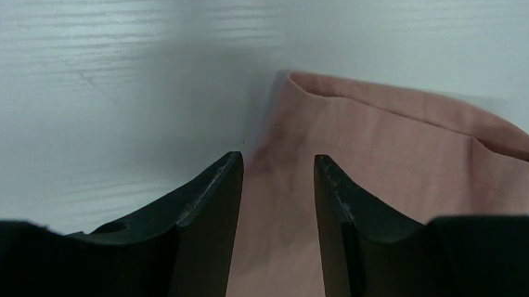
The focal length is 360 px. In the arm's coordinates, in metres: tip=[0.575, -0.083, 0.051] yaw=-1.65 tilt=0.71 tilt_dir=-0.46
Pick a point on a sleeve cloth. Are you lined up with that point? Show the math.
Sleeve cloth: at (406, 142)
Where the gripper would land if lowered vertically: (271, 153)
Offset right in the image ~ 0.065 m
Offset up in the image ~ 0.001 m
Image right, in the arm's axes = (cos(yaw), sin(yaw)) = (cos(-1.65), sin(-1.65)) = (-0.079, -0.997)
Image up, in the arm's axes = (-sin(yaw), cos(yaw)) = (0.997, -0.079)
Move = offset right * image right + offset up * image up = 0.065 * (-0.079, -0.997) + 0.001 * (0.997, -0.079) = (-0.004, -0.065) m
Goal = tip + move = (0.575, -0.083) + (-0.004, -0.065) = (0.571, -0.148) m
Length of the move = sqrt((-0.004)**2 + (-0.065)**2) = 0.065 m
Lined up (within 0.02 m)? 0.065 >= 0.02, so no
